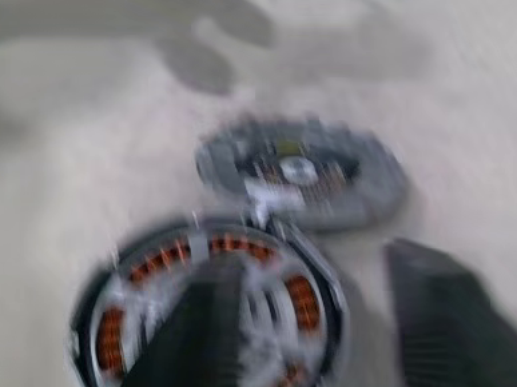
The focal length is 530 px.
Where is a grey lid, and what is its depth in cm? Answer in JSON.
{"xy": [319, 176], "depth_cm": 24.3}
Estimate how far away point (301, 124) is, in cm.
27.0
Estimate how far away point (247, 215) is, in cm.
20.5
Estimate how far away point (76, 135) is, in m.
0.29
